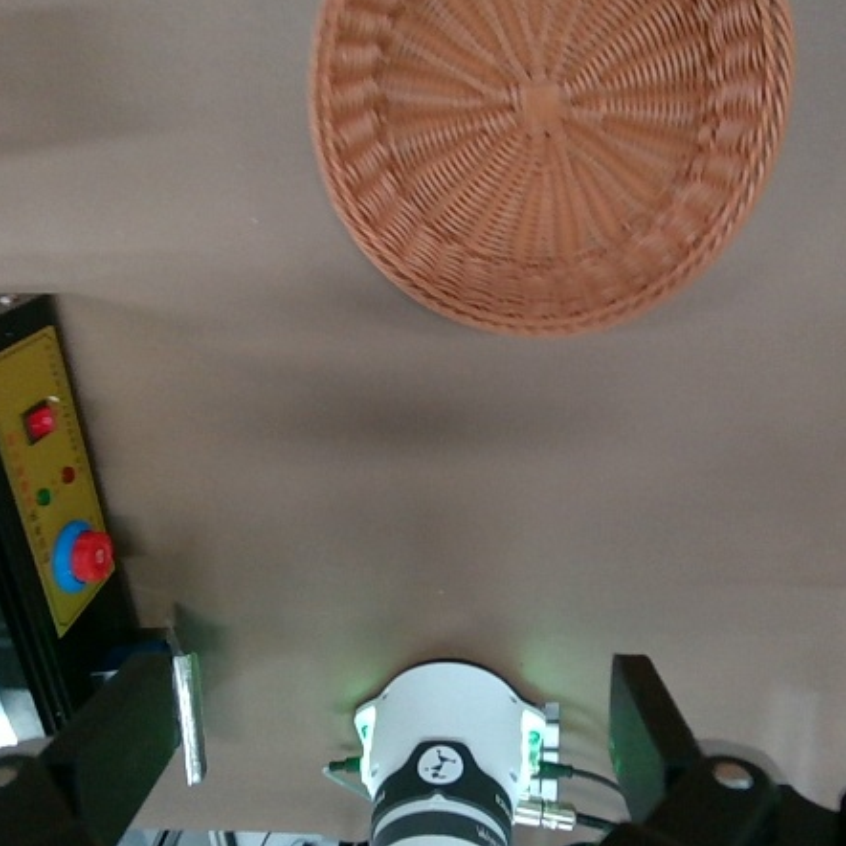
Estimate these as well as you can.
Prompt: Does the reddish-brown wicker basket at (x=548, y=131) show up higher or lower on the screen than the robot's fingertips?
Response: higher

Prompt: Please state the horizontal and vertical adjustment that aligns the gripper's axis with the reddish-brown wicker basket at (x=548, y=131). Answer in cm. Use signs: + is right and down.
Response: +7.8, -19.2

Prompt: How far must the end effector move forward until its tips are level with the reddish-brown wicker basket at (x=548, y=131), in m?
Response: 0.369

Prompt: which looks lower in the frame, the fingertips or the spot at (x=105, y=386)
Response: the fingertips

